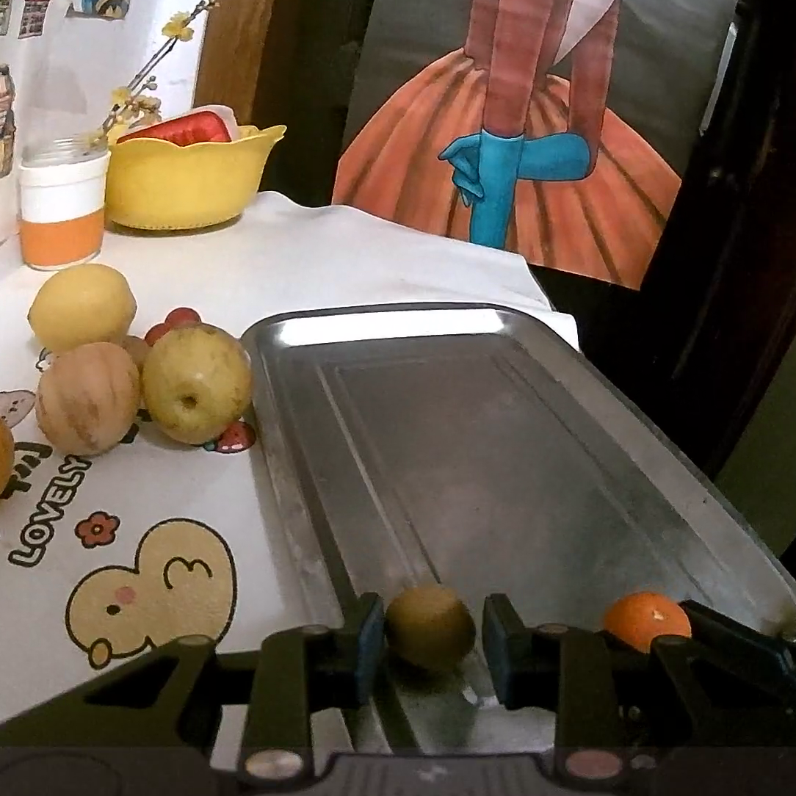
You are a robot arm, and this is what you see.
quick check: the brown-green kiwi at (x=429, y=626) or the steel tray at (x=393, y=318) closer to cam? The nearer to the camera, of the brown-green kiwi at (x=429, y=626) and the steel tray at (x=393, y=318), is the brown-green kiwi.
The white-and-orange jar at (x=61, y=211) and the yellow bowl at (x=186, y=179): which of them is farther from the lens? Between the white-and-orange jar at (x=61, y=211) and the yellow bowl at (x=186, y=179), the object deeper in the scene is the yellow bowl.
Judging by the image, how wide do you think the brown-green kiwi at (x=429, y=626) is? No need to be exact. The physical width of the brown-green kiwi at (x=429, y=626) comes out to 3 cm.
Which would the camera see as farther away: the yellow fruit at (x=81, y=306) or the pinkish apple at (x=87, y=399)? Between the yellow fruit at (x=81, y=306) and the pinkish apple at (x=87, y=399), the more distant from the lens is the yellow fruit.
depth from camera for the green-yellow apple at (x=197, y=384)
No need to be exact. The distance between the camera and the green-yellow apple at (x=197, y=384) comes out to 20 cm.
